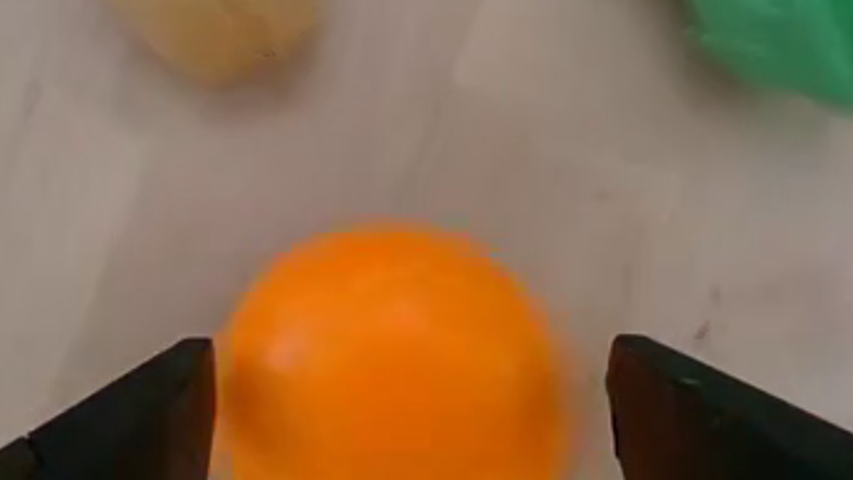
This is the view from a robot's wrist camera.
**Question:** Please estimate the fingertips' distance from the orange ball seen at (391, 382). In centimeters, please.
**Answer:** 1.2

